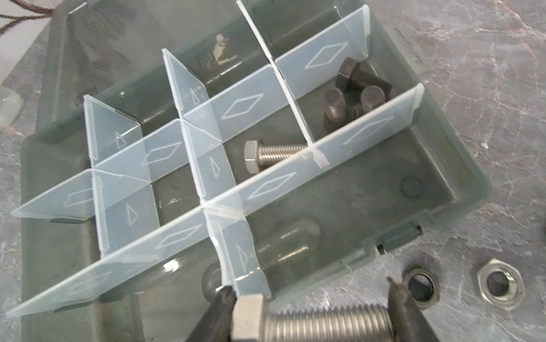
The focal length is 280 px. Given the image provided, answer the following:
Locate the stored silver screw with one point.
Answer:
(273, 155)

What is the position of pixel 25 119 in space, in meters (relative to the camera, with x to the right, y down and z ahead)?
(-0.278, -0.057, 0.363)

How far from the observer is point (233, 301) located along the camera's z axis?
3.53 inches

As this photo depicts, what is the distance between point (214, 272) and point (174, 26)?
0.789ft

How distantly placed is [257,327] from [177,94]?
0.17 m

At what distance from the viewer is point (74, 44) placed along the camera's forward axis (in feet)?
1.18

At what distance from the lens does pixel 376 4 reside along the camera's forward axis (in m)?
0.23

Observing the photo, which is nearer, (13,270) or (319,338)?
(319,338)

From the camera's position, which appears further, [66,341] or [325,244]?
[66,341]

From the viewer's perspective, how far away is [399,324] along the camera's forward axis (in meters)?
0.07

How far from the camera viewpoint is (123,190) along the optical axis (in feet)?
0.77

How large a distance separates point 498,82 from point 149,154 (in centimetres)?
26.3

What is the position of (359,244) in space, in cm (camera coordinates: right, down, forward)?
(6.1, 4.7, 19.3)

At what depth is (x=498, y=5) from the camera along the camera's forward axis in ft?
0.63

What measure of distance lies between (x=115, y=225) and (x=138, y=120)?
4.30 inches

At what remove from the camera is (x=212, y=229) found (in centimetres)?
17.4

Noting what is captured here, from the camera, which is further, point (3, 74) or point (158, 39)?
point (3, 74)

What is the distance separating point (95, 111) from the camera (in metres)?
0.24
